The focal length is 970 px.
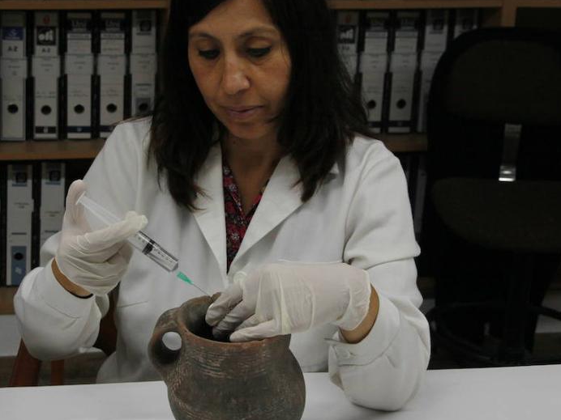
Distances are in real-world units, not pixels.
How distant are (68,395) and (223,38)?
535 mm

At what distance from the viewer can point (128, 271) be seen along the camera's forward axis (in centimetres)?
150

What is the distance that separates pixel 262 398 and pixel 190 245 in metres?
0.58

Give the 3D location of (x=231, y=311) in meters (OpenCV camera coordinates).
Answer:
(-0.05, 0.11, 1.08)

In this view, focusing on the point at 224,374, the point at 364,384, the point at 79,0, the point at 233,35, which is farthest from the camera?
the point at 79,0

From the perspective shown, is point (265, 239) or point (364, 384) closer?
point (364, 384)

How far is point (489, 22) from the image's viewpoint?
2.78 metres

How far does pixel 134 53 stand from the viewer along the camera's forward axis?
8.63 ft

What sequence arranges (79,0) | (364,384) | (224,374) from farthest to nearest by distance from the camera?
(79,0), (364,384), (224,374)

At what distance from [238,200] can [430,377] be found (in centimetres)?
43

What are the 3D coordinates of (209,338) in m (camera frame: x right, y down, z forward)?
(-0.08, 0.14, 1.06)

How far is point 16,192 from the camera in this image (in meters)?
2.67

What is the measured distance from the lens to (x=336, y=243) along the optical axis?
1.49m

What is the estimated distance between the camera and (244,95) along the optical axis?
4.51 feet

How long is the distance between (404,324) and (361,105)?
514 mm

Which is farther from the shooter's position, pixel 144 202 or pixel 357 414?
pixel 144 202

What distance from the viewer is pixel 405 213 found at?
4.76ft

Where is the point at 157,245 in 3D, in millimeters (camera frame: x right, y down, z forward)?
(-166, 48, 1307)

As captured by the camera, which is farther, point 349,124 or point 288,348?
point 349,124

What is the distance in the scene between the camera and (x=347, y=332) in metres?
1.16

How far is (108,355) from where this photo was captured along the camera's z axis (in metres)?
1.59

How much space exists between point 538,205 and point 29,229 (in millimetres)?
1369

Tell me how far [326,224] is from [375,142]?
0.16 meters
